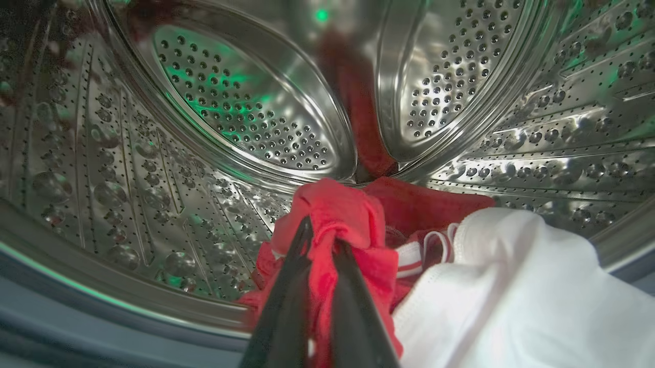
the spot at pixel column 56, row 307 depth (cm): 10.8
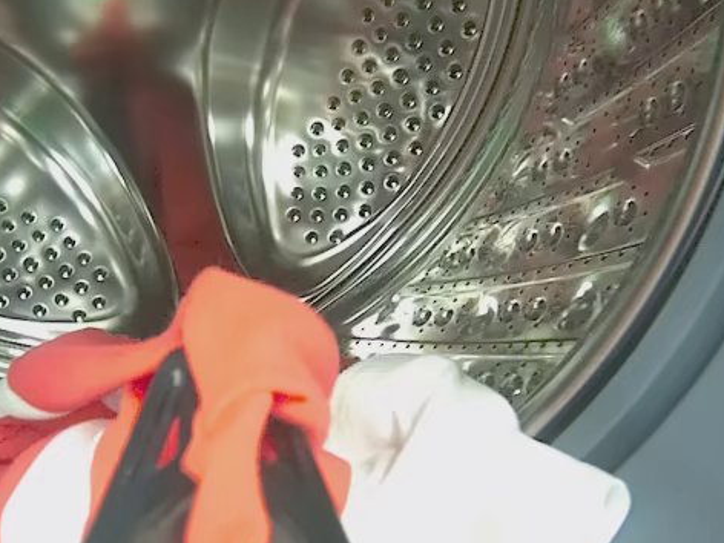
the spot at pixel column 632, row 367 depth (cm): 20.4
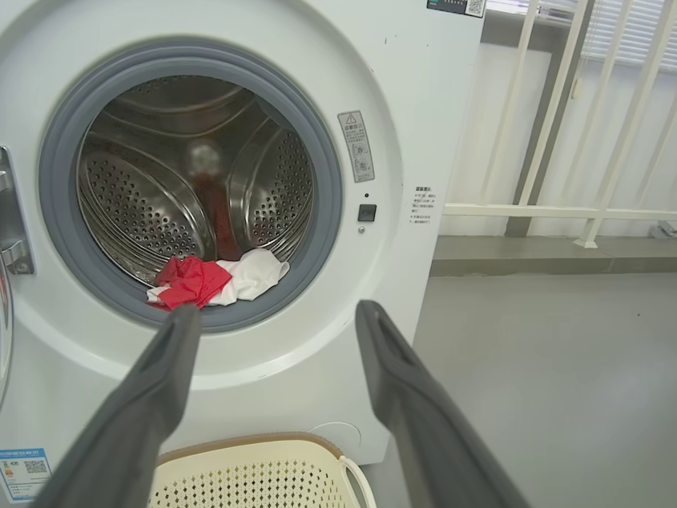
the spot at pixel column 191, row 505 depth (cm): 51.6
